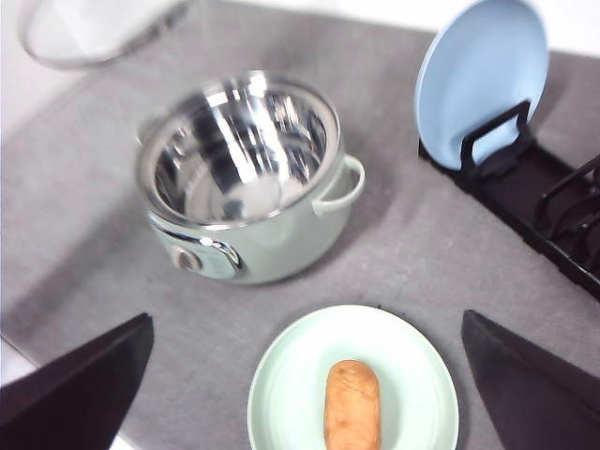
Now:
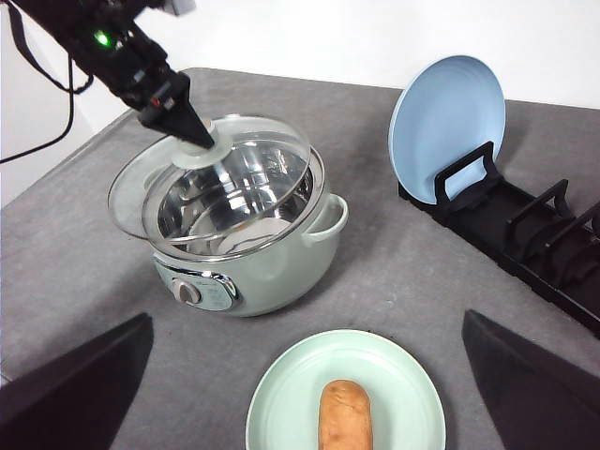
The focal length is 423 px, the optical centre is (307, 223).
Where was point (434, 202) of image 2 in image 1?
[458, 166]
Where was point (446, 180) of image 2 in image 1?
[474, 143]
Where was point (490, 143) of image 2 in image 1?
[527, 103]
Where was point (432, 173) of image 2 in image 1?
[459, 134]
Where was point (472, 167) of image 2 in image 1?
[502, 128]
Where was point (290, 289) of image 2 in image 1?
[297, 259]
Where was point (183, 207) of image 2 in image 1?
[180, 163]
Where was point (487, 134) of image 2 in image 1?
[524, 88]
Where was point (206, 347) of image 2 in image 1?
[207, 314]
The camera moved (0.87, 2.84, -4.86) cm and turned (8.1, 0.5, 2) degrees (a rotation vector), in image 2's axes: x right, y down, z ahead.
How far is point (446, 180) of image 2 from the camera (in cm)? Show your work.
Match in image 1: (474, 143)
Lens distortion: small
Corrected for the turn = (474, 143) rotated by (-8.1, -0.5, -2) degrees = (465, 198)
Parallax in x = 465 - 446 = 19 px
Pixels from centre = 465 - 307 = 158 px
Depth = (focal length · move right - pixels from centre · move ahead) / parallax = (423 · 0.87 - 158 · (-4.86)) / 19 = (368.01 - (-767.88)) / 19 = 1135.89 / 19 = 59.8 cm
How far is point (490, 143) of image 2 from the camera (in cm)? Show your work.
Match in image 1: (527, 103)
Lens distortion: small
Corrected for the turn = (527, 103) rotated by (-8.1, -0.5, -2) degrees = (513, 159)
Parallax in x = 513 - 490 = 23 px
Pixels from centre = 513 - 307 = 206 px
Depth = (focal length · move right - pixels from centre · move ahead) / parallax = (423 · 0.87 - 206 · (-4.86)) / 23 = (368.01 - (-1001.16)) / 23 = 1369.17 / 23 = 59.5 cm
